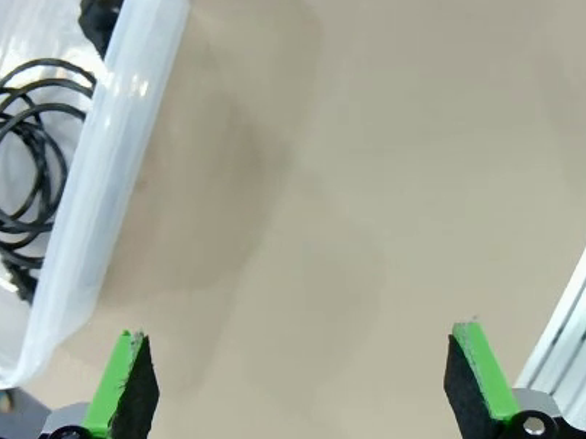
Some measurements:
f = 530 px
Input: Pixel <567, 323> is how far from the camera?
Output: 496 millimeters
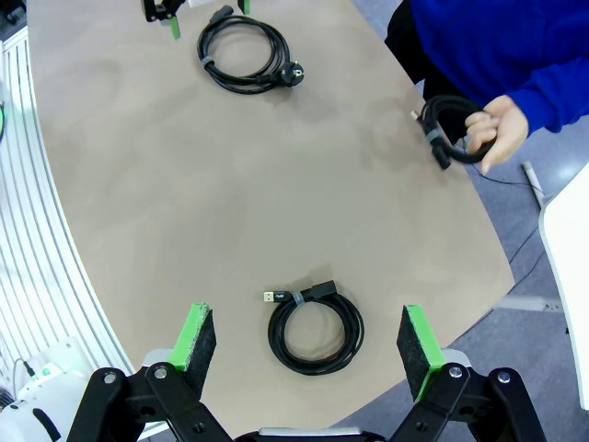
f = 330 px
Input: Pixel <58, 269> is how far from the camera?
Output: 525 millimeters
